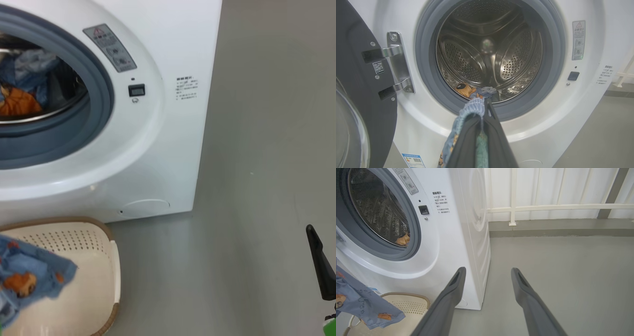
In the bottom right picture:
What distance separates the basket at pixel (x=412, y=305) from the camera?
Roughly 48.9 centimeters.

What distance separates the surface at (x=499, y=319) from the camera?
Roughly 45.8 centimeters.

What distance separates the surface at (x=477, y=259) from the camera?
Roughly 40.7 centimeters.

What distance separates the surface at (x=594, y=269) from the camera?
Roughly 58.4 centimeters.

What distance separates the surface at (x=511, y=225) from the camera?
Roughly 98.6 centimeters.

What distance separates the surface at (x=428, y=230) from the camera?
Roughly 30.8 centimeters.

